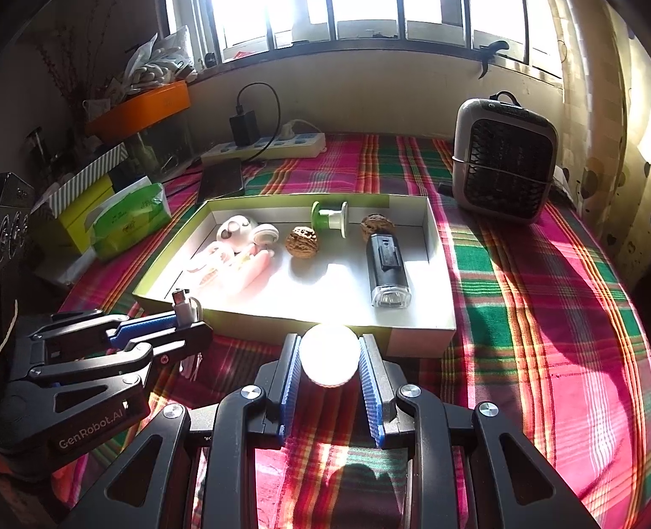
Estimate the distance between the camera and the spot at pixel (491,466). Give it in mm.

about 40 mm

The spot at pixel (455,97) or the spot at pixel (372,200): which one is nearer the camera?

the spot at pixel (372,200)

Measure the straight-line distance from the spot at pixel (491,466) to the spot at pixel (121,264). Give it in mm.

about 397 mm

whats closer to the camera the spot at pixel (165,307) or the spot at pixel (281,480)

the spot at pixel (281,480)

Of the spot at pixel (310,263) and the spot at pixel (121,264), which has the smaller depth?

the spot at pixel (310,263)

